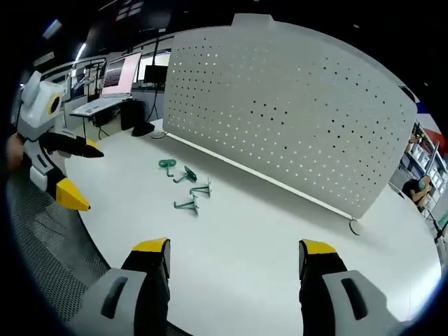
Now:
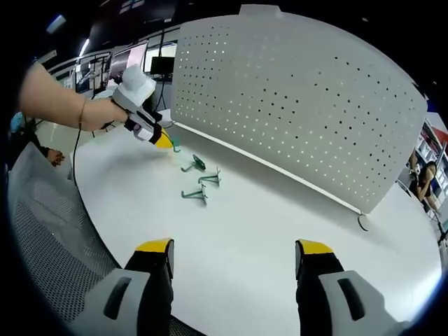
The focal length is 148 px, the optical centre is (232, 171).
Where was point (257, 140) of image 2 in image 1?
[247, 151]
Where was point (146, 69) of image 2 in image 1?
[140, 77]
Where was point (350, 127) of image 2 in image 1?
[338, 136]
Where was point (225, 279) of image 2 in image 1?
[218, 286]
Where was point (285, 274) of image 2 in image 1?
[277, 280]
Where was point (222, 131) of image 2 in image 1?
[213, 143]
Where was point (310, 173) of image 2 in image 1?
[299, 182]
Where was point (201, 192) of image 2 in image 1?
[192, 202]
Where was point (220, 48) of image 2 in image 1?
[212, 60]
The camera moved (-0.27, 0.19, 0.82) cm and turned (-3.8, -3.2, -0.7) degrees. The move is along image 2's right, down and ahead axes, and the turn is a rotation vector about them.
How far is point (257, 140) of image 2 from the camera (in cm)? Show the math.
Same point in image 1: (247, 151)
Lens distortion: small
Without the rotation = (247, 151) rotated by (3.8, 3.2, 0.7) degrees = (256, 141)
Disparity in x = 256 - 257 = -1 px, too small to triangulate
Depth by eye: about 35.9 cm
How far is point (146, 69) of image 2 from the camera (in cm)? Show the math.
Same point in image 1: (140, 77)
Lens distortion: too large to triangulate
Depth by eye: about 319.5 cm
